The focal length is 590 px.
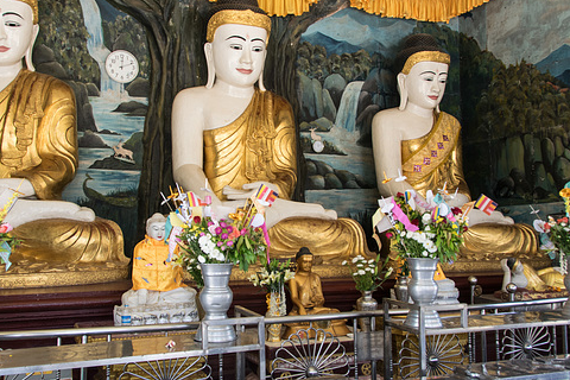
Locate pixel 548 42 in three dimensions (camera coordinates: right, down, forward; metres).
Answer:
(2.67, -1.50, 6.06)

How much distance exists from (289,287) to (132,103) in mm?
2654

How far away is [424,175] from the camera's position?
244 inches

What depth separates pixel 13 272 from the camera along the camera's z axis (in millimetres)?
4022

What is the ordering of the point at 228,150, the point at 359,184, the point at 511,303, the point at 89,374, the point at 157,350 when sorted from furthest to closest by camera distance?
the point at 359,184
the point at 228,150
the point at 89,374
the point at 511,303
the point at 157,350

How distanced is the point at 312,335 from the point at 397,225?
1281 millimetres

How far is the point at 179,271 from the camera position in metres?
3.83

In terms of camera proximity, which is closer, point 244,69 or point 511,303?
point 511,303

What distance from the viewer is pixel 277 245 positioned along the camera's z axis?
4819mm

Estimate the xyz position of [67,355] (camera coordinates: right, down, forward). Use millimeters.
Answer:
(-815, 619, 2191)

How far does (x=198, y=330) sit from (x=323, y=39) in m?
4.95

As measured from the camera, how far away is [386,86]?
7.07 m

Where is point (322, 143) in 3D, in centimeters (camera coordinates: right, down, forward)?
(42, -53, 668)

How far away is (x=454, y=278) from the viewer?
508 centimetres

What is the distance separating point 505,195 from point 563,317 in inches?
148

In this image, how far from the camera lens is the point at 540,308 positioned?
371 cm

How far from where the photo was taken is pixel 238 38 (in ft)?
17.7

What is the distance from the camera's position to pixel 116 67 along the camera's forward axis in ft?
18.7

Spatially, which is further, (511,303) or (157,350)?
(511,303)

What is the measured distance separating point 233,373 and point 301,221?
1503 millimetres

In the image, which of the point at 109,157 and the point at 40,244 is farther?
the point at 109,157

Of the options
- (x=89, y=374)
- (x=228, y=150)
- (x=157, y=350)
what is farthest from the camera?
(x=228, y=150)

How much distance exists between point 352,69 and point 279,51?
1.09 meters
